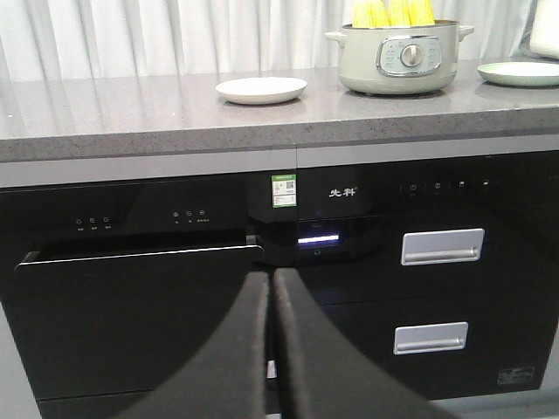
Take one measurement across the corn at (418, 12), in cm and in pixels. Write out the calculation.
Real size ≈ 4.6 cm
Edges: (410, 13), (432, 12)
Apparent size = √((432 - 410)² + (13 - 12)²) = 22 px
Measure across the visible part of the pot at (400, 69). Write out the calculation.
Real size ≈ 12.4 cm
Edges: (399, 27), (402, 93)
Apparent size = √((402 - 399)² + (93 - 27)²) = 66 px
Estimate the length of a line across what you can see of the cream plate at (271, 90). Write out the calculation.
Real size ≈ 17.8 cm
Edges: (217, 90), (302, 90)
Apparent size = 302 - 217 = 85 px
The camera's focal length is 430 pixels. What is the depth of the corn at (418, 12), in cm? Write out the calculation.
Distance from the camera = focal length · real size / apparent size = 430 · 4.6 / 22 = 89.9 cm
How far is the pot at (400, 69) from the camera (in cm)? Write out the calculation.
Distance from the camera = focal length · real size / apparent size = 430 · 12.4 / 66 = 80.8 cm
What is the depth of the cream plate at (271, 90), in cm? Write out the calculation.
Distance from the camera = focal length · real size / apparent size = 430 · 17.8 / 85 = 90.0 cm
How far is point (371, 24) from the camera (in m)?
0.952
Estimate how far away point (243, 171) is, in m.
0.785
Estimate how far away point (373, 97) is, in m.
0.898
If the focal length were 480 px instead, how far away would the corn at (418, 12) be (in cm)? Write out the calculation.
Distance from the camera = focal length · real size / apparent size = 480 · 4.6 / 22 = 100.4 cm
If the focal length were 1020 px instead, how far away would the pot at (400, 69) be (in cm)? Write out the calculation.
Distance from the camera = focal length · real size / apparent size = 1020 · 12.4 / 66 = 191.6 cm
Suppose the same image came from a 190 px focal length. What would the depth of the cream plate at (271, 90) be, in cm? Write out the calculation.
Distance from the camera = focal length · real size / apparent size = 190 · 17.8 / 85 = 39.8 cm
